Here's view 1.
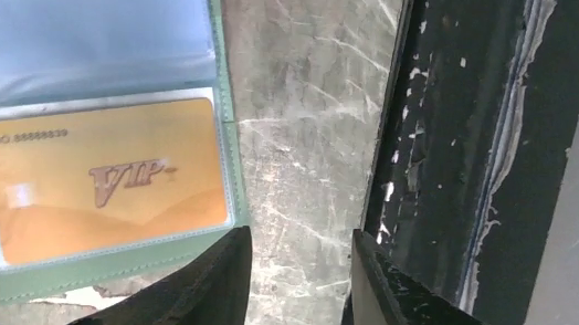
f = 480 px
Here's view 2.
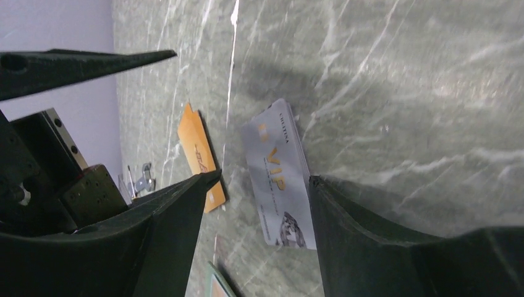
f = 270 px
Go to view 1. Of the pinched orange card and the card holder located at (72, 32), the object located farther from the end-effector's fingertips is the card holder.
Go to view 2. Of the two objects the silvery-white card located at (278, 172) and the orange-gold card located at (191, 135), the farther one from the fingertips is the orange-gold card.
